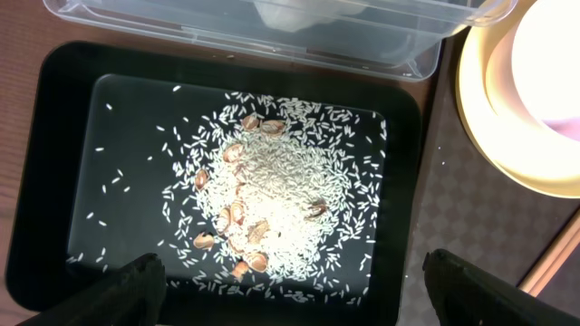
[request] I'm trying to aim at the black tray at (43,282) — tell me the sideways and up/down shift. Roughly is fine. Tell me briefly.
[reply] 18 centimetres left and 10 centimetres down.
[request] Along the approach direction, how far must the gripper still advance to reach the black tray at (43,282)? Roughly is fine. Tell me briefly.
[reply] That'd be 8 centimetres.
